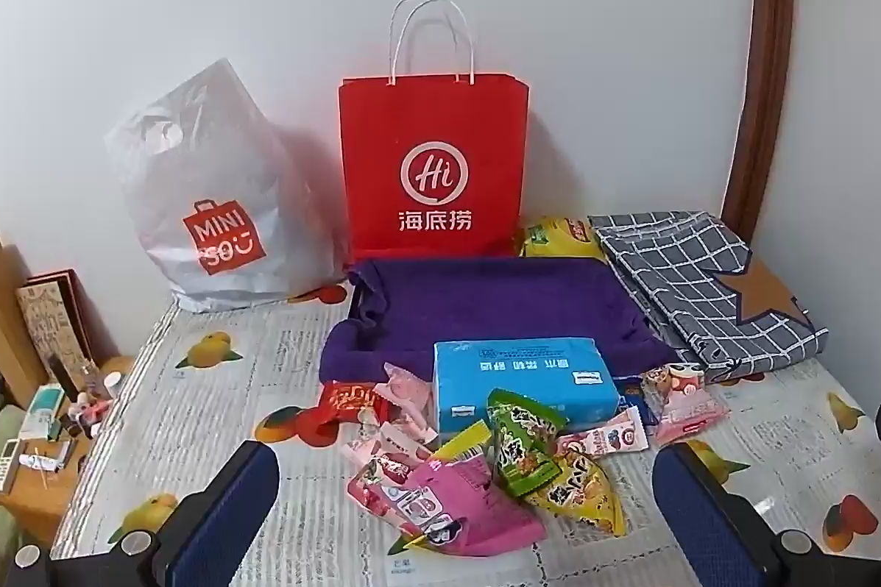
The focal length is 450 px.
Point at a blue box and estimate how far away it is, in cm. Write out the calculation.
Position in the image: (557, 371)
Endpoints: (434, 390), (611, 378)
Span in pixels = sqrt((611 - 434)**2 + (390 - 378)**2) = 177 px
Physical span ~ 15.5 cm
Depth = focal length * physical span / span in pixels = 450 * 15.5 / 177 = 39.4 cm
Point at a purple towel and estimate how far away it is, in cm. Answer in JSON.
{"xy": [406, 305], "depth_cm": 56.8}
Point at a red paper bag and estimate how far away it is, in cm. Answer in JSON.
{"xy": [430, 146], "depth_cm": 52.4}
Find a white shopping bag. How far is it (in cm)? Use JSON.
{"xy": [218, 202], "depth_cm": 46.3}
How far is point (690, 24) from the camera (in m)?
0.556
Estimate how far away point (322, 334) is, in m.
0.518
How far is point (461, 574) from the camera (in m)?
0.284
